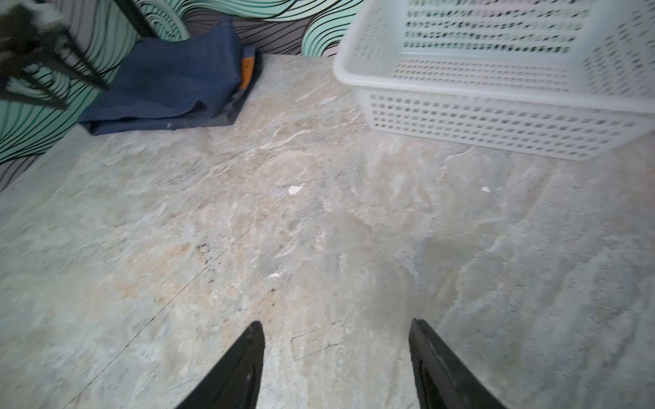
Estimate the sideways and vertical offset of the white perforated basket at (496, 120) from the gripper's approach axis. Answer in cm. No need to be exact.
right 18 centimeters, up 5 centimeters
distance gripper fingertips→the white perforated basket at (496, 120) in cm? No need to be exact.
28 centimeters
